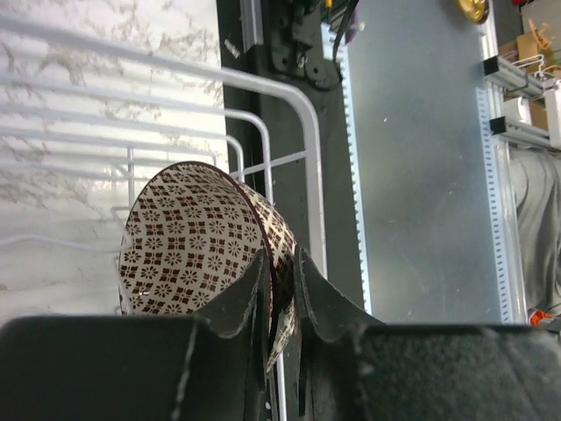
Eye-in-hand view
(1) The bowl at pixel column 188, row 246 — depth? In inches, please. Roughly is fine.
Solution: 8 inches
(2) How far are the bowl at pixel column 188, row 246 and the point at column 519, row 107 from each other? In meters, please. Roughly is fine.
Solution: 0.75 meters
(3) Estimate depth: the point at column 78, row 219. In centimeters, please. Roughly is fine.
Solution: 22 centimeters
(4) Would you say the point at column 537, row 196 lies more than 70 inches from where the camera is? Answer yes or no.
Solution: No
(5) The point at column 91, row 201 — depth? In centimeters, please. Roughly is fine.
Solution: 23 centimeters
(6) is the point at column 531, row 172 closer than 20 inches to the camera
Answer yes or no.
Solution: No
